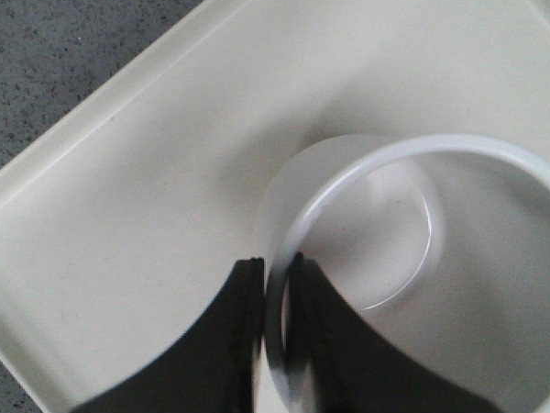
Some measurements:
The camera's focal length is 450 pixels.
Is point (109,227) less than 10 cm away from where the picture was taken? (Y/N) N
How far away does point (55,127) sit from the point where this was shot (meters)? 0.204 m
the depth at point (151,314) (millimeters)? 217 mm
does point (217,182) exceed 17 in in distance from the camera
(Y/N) N
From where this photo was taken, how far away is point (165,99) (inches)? 8.5 in
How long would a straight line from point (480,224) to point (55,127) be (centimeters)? 18.6 cm
